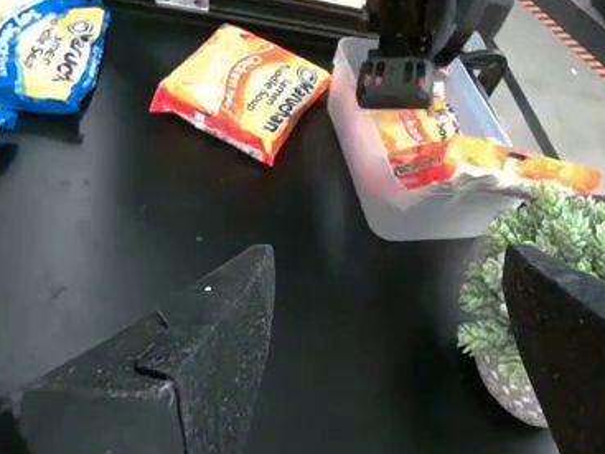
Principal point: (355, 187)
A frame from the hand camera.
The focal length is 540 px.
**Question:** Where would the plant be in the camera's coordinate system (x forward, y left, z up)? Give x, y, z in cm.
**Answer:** (28.7, -13.2, -2.9)

